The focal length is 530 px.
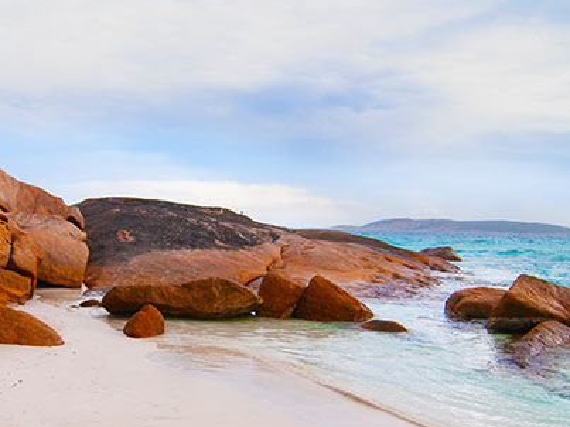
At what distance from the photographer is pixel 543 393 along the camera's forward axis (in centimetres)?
550

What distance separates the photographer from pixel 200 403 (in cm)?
382

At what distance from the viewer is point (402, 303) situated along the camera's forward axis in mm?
12097

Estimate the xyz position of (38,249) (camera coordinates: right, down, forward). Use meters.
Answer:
(-4.43, 0.64, 9.05)

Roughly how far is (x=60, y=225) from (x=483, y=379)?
30.8ft

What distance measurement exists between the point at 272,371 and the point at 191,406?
154cm

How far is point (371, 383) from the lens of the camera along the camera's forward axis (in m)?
5.18

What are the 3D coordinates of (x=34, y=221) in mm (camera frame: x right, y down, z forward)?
(-5619, 162, 11326)

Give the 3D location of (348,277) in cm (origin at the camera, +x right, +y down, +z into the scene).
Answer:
(160, 171, 1405)

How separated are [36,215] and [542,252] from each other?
41.8 metres

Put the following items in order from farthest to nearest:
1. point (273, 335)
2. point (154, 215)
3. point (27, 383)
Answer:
point (154, 215) > point (273, 335) > point (27, 383)

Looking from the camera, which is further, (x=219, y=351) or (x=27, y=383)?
(x=219, y=351)

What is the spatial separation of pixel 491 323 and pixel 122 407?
7150 millimetres

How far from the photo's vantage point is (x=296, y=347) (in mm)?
6725

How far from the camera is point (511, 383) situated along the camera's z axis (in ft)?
19.0

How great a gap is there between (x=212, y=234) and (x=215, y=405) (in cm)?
1051

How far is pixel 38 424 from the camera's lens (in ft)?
9.89

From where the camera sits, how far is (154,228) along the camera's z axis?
13.6 meters

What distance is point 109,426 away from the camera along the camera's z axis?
10.3ft

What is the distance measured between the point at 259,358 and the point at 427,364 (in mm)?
2041

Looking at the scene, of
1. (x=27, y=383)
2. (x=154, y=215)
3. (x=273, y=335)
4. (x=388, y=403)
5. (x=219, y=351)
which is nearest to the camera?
(x=27, y=383)

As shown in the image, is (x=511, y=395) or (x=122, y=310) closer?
(x=511, y=395)

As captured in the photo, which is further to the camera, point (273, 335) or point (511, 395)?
point (273, 335)
